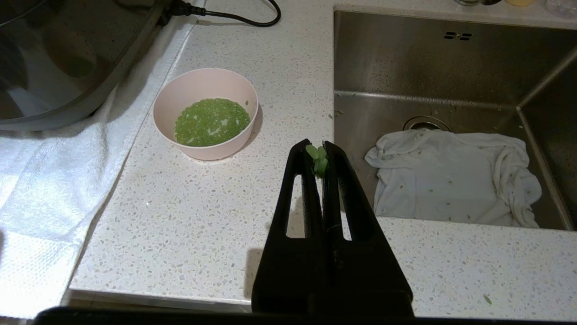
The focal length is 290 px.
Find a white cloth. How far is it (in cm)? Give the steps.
Position in the image: (455, 177)
Opposite edges: (378, 171), (538, 182)
Apparent span = sqrt((538 - 378)^2 + (182 - 171)^2) = 160 px
True span ≈ 29.7 cm
Depth = focal length * true span / apparent span = 290 * 29.7 / 160 = 53.8 cm
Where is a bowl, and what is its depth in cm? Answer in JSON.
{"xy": [211, 82], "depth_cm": 36.6}
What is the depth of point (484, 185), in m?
0.540
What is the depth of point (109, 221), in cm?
30.3
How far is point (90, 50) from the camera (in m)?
0.285
